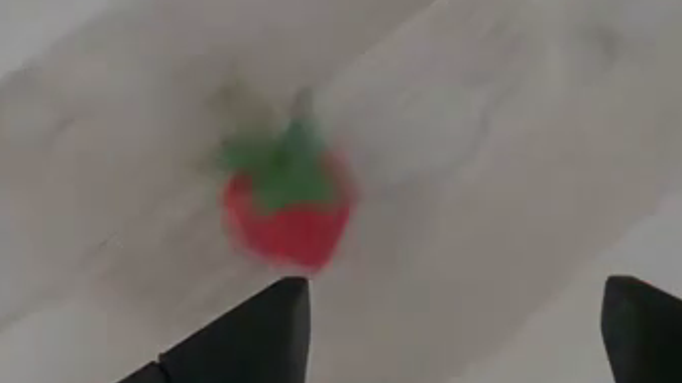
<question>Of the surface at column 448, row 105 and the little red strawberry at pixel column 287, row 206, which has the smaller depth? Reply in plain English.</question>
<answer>Going with the little red strawberry at pixel column 287, row 206.</answer>
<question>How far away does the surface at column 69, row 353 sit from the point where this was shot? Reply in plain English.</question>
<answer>About 0.174 m.</answer>
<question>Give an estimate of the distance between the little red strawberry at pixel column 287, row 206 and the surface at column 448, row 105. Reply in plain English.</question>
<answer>Estimated: 0.062 m.</answer>
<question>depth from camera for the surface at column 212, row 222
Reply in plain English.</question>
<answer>Close to 0.176 m.</answer>
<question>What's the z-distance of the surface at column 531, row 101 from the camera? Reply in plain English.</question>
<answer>About 0.188 m from the camera.</answer>
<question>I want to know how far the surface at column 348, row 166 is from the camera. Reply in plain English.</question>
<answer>The depth is 0.180 m.</answer>
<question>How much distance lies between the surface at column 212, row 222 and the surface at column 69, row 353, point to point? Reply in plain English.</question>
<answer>Around 0.049 m, point to point.</answer>
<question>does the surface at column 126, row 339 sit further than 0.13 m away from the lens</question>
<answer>Yes</answer>
